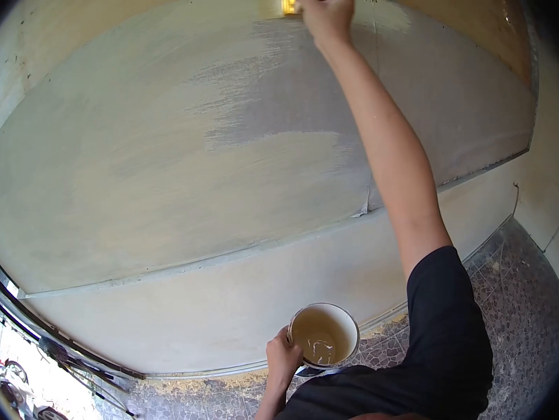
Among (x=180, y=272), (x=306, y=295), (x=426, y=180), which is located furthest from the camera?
(x=306, y=295)

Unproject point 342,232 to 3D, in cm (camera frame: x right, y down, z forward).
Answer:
(18.4, 6.6, 61.0)

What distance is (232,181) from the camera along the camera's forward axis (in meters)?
0.443

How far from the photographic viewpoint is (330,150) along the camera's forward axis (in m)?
0.456

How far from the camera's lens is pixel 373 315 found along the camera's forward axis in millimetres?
1481

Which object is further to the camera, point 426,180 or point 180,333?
point 180,333

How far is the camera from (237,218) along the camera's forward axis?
50.6 centimetres

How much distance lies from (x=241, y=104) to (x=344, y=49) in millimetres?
205

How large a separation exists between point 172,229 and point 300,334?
48.6 cm

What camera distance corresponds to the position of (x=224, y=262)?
1.792 feet

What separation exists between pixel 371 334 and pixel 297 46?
5.559 feet

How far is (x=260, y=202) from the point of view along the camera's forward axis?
0.497 meters

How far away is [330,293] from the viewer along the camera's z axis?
2.565 feet

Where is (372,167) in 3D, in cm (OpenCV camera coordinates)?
(13.1, -6.0, 27.7)

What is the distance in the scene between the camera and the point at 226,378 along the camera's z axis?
1.167m

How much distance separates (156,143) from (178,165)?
6.6 centimetres

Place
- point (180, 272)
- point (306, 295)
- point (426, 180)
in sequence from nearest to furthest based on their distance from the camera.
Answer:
point (426, 180), point (180, 272), point (306, 295)

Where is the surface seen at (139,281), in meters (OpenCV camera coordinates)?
(-0.411, 0.211, 0.512)

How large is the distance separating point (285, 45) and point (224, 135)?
0.206 metres

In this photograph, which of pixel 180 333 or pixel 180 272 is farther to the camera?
pixel 180 333

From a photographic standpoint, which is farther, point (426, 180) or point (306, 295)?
point (306, 295)

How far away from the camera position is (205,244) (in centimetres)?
53.0

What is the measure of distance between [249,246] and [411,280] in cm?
42.5
